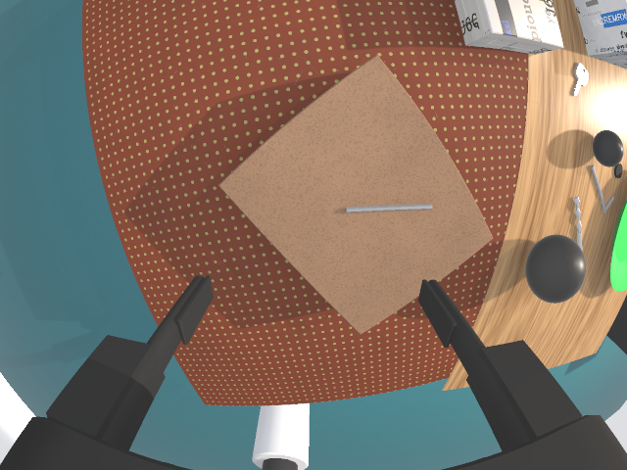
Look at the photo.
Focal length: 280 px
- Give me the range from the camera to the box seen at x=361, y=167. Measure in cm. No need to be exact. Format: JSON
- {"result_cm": 16}
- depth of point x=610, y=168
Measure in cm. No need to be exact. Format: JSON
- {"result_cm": 19}
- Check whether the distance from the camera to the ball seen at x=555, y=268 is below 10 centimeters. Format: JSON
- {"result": false}
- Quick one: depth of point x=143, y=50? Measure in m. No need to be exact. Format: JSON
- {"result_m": 0.17}
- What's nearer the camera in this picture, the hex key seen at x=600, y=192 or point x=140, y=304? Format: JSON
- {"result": "hex key seen at x=600, y=192"}
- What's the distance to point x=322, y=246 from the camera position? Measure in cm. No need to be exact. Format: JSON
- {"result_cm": 18}
